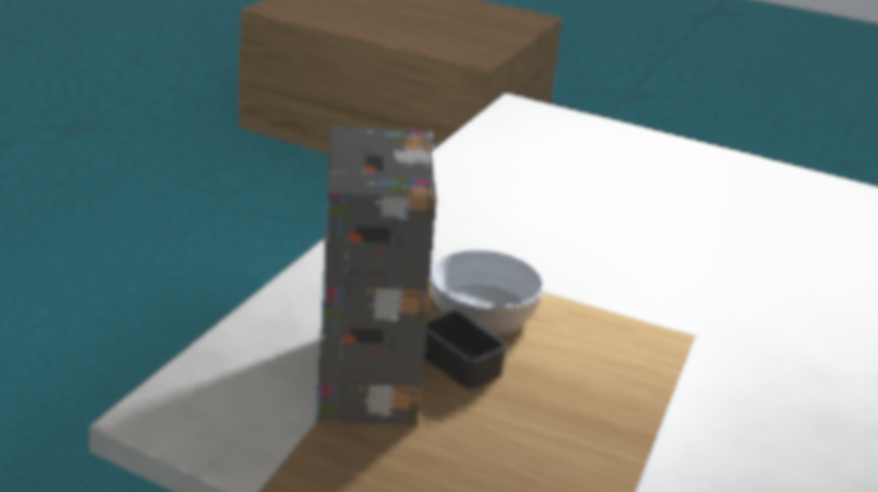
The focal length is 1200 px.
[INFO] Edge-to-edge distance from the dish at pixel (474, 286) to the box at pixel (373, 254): 0.039 metres
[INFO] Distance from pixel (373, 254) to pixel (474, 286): 0.299 metres
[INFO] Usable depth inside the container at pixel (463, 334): 0.030 metres
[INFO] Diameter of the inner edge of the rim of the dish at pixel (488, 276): 0.108 metres
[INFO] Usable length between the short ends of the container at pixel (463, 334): 0.069 metres
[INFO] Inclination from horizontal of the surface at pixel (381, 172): 0 degrees
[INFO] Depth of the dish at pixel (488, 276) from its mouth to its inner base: 0.036 metres
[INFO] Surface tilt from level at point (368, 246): 90 degrees
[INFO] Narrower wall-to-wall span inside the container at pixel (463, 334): 0.044 metres
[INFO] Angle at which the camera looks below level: 30 degrees
